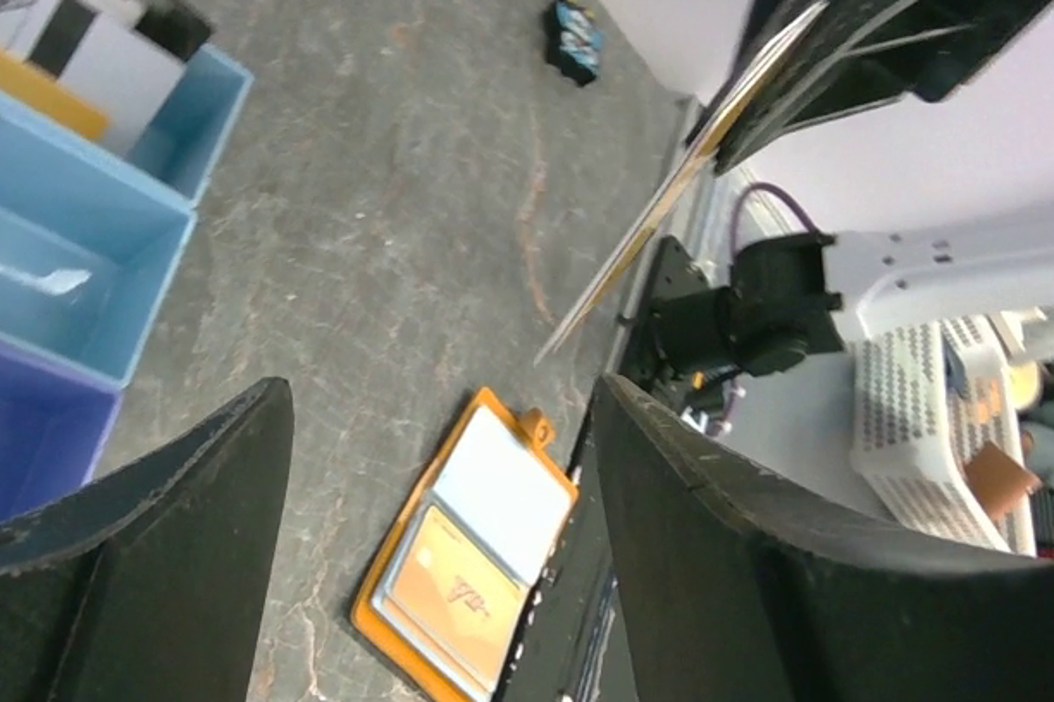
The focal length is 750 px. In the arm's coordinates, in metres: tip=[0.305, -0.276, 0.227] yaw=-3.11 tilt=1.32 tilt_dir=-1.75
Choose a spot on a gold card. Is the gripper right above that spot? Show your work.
Gold card: pixel (455, 592)
Going straight down, the gripper lands at: (114, 485)
Error right in the image ≈ 0.182 m
Error up in the image ≈ -0.045 m
Image right, in the arm's axes = (cos(yaw), sin(yaw)) = (cos(-3.11), sin(-3.11)) = (-1.000, -0.032)
Image up, in the arm's axes = (-sin(yaw), cos(yaw)) = (0.032, -1.000)
Move = error right · image right + error up · image up = 0.182 · (-1.000, -0.032) + (-0.045) · (0.032, -1.000) = (-0.183, 0.039) m
New position = tip + move = (0.305, -0.276) + (-0.183, 0.039) = (0.122, -0.237) m
Distance to move = √((-0.183)² + 0.039²) = 0.187 m
Lined up (within 0.02 m)? 0.187 ≥ 0.02, so no
